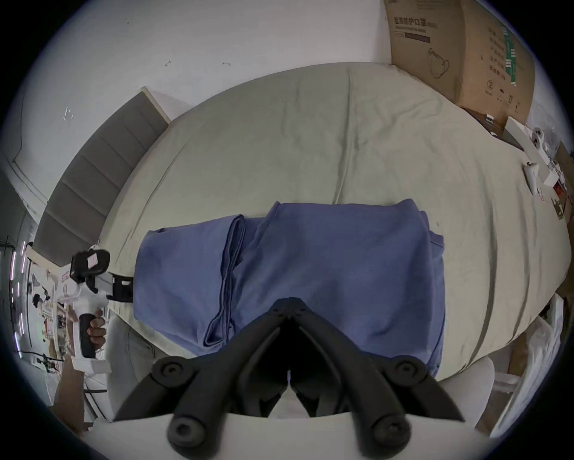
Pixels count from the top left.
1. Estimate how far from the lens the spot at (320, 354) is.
5.9 centimeters
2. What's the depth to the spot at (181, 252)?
20.8 centimeters
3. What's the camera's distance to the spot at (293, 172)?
24.4 centimeters
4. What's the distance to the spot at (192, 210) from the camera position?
27.3 centimeters
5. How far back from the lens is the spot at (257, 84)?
60.3 centimeters
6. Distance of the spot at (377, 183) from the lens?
19.8 centimeters
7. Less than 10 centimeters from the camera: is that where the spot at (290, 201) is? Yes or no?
no
